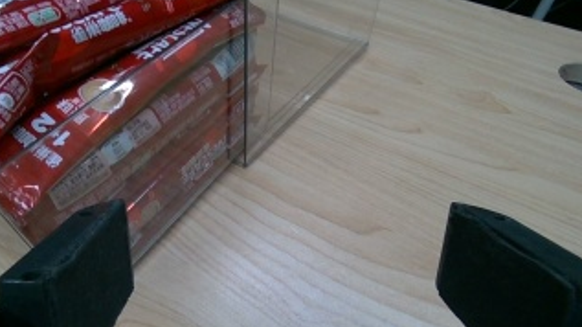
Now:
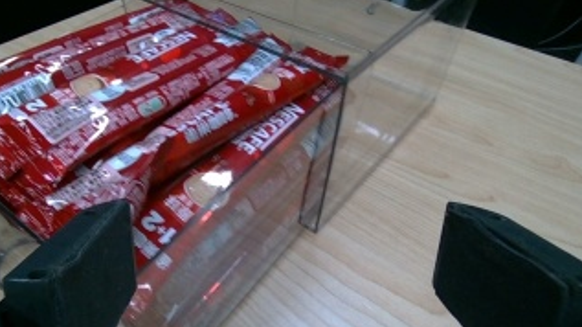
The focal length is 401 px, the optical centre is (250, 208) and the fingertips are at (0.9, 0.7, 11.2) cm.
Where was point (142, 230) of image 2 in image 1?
[31, 131]
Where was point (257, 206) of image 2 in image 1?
[164, 119]
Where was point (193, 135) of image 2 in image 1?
[81, 34]
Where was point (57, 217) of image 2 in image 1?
out of view
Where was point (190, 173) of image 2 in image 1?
[86, 80]
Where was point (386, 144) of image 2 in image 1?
[318, 85]
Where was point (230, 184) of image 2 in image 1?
[127, 88]
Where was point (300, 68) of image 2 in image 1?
out of view
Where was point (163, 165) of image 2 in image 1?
[49, 65]
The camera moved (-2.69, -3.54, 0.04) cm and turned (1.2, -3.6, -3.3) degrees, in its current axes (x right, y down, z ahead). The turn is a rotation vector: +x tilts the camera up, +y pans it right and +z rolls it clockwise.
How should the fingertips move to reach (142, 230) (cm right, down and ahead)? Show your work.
Same point in image 1: (31, 131)
Lens distortion: small
Without the rotation = (31, 131) rotated by (-1.2, 3.6, 3.3) degrees = (68, 131)
Parallax in y = 131 - 230 = -99 px
Pixels from centre = 131 - 208 = -77 px
Depth = (focal length * move down - pixels from centre * move ahead) / parallax = (401 * (-3.54) - (-77) * 0.04) / (-99) = (-1419.54 - (-3.08)) / (-99) = -1416.46 / (-99) = 14.3 cm
Right of the camera = (x - centre x) * depth / focal length = (142 - 250) * 14.3 / 401 = -3.9 cm
Down from the camera = (y - centre y) * depth / focal length = (230 - 208) * 14.3 / 401 = 0.8 cm
Offset = (right, down, depth) - fingertips = (-3.9, 0.8, 14.3) - (0.9, 0.7, 11.2) = (-4.8, 0.1, 3.1) cm
Would closing now pinch that exact spot? no
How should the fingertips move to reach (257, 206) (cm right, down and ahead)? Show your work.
Same point in image 1: (164, 119)
Lens distortion: small
Without the rotation = (164, 119) rotated by (-1.2, 3.6, 3.3) degrees = (195, 125)
Parallax in y = 125 - 206 = -81 px
Pixels from centre = 125 - 208 = -83 px
Depth = (focal length * move down - pixels from centre * move ahead) / parallax = (401 * (-3.54) - (-83) * 0.04) / (-81) = (-1419.54 - (-3.32)) / (-81) = -1416.22 / (-81) = 17.5 cm
Right of the camera = (x - centre x) * depth / focal length = (257 - 250) * 17.5 / 401 = 0.3 cm
Down from the camera = (y - centre y) * depth / focal length = (206 - 208) * 17.5 / 401 = -0.1 cm
Offset = (right, down, depth) - fingertips = (0.3, -0.1, 17.5) - (0.9, 0.7, 11.2) = (-0.6, -0.8, 6.3) cm
Would closing now pinch that exact spot? no
